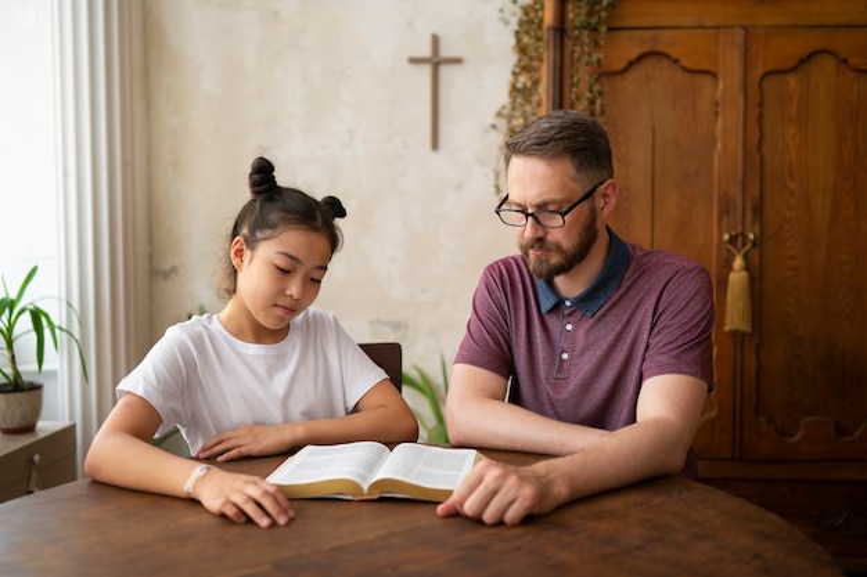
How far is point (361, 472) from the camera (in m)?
1.554
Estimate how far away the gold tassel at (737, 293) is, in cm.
325.4
